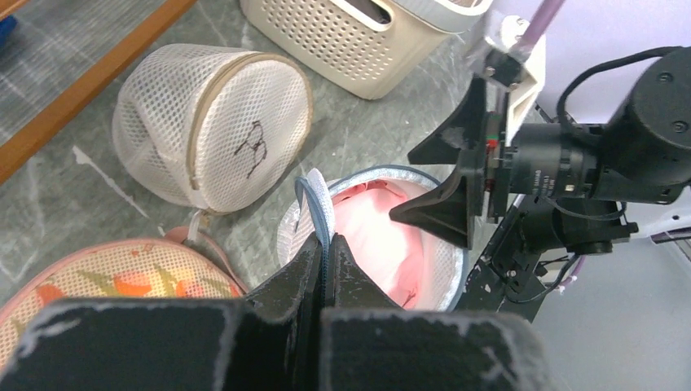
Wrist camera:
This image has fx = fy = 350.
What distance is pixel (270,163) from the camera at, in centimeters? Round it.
38
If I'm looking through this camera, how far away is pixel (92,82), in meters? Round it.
0.35
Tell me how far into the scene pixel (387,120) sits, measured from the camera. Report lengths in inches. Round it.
20
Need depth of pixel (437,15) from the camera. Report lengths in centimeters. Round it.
33
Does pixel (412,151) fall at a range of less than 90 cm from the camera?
Yes.
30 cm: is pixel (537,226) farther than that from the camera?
Yes.
